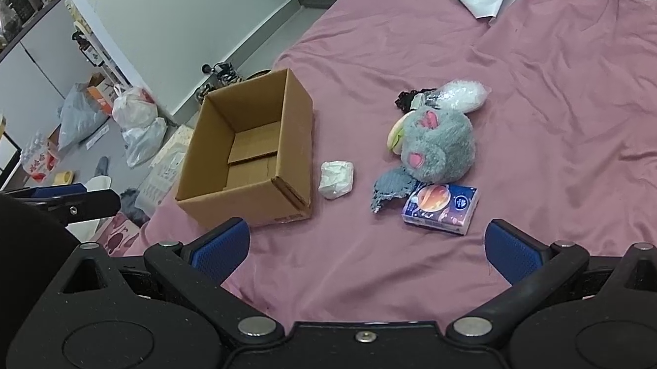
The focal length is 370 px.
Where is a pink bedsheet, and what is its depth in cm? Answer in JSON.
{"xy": [578, 113], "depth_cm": 41.7}
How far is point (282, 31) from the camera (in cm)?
180.0
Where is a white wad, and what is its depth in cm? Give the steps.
Position in the image: (336, 180)
Endpoints: (335, 199), (337, 161)
Size in pixels = √((337 − 335)² + (199 − 161)²) = 38 px
Physical size ≈ 4.9 cm
Distance = focal length × physical size ÷ size in pixels = 370 × 4.9 ÷ 38 = 47.7 cm
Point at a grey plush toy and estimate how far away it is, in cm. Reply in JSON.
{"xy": [437, 148], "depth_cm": 38.4}
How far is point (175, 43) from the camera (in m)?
1.405
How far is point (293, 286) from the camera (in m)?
0.401
